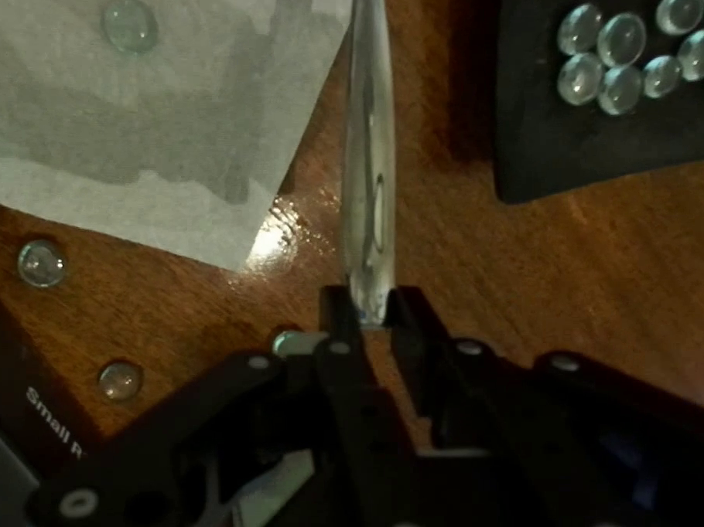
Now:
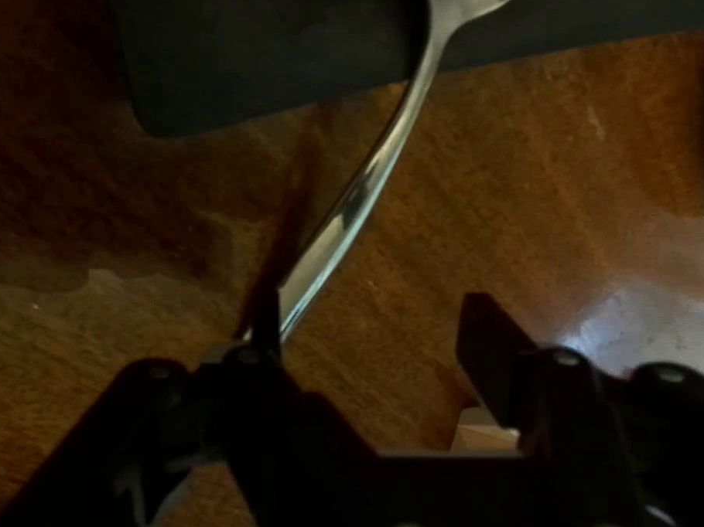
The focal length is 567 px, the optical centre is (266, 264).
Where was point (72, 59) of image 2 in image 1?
[438, 149]
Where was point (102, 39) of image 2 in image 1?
[456, 138]
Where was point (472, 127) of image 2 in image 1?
[683, 203]
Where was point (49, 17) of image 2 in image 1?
[432, 126]
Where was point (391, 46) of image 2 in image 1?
[637, 149]
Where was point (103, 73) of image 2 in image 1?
[452, 157]
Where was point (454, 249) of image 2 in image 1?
[658, 293]
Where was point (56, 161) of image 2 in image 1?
[415, 206]
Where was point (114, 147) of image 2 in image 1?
[447, 201]
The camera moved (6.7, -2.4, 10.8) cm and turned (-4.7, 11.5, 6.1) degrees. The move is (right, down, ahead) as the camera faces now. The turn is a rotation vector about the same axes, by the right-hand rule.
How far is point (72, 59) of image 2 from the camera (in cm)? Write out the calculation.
Match in image 1: (438, 149)
Lens distortion: small
Without the rotation = (438, 149) rotated by (4.7, -11.5, -6.1) degrees = (307, 93)
Parallax in x = 307 - 72 = 235 px
Pixels from centre = 307 - 266 = 41 px
Depth = (focal length · move right - pixels from centre · move ahead) / parallax = (567 · 6.7 - 41 · 10.8) / 235 = (3798.9 - 442.8) / 235 = 3356.1 / 235 = 14.3 cm
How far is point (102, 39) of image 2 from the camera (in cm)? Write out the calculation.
Match in image 1: (456, 138)
Lens distortion: small
Without the rotation = (456, 138) rotated by (4.7, -11.5, -6.1) degrees = (322, 81)
Parallax in x = 322 - 102 = 220 px
Pixels from centre = 322 - 266 = 56 px
Depth = (focal length · move right - pixels from centre · move ahead) / parallax = (567 · 6.7 - 56 · 10.8) / 220 = (3798.9 - 604.8) / 220 = 3194.1 / 220 = 14.5 cm
